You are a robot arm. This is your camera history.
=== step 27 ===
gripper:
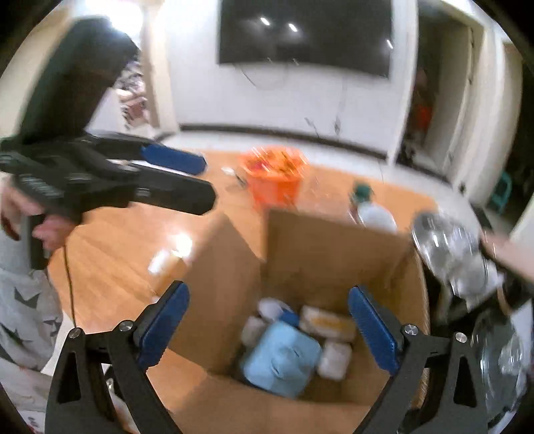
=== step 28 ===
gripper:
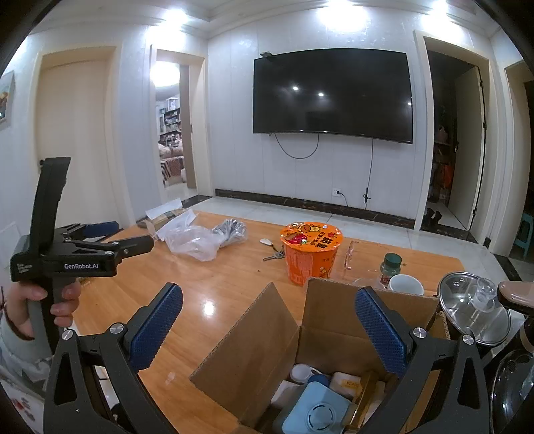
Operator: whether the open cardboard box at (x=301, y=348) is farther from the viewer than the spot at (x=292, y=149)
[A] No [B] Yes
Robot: [A] No
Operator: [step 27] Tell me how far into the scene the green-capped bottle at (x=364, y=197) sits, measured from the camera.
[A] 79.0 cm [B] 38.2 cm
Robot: [B] 38.2 cm
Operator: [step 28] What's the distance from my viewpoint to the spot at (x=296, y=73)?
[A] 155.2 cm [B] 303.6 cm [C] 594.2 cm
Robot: [A] 155.2 cm
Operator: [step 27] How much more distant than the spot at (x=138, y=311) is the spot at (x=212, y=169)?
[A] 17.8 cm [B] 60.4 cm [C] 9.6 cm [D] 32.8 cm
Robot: [D] 32.8 cm
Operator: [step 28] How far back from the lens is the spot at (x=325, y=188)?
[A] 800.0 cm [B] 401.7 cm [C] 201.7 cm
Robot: [C] 201.7 cm
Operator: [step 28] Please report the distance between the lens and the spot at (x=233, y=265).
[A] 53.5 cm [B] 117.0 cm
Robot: [A] 53.5 cm
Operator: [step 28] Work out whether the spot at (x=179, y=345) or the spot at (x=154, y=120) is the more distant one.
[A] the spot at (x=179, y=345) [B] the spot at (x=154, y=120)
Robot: [B] the spot at (x=154, y=120)
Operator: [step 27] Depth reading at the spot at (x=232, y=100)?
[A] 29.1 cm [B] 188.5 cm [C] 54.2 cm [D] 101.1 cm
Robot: [B] 188.5 cm
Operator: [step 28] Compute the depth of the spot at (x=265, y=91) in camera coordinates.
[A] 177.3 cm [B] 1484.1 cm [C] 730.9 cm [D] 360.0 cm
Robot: [A] 177.3 cm
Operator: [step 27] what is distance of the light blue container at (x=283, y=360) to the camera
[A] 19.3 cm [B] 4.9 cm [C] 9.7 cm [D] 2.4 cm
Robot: [A] 19.3 cm
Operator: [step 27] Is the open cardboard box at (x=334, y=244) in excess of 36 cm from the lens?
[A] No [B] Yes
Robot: [A] No
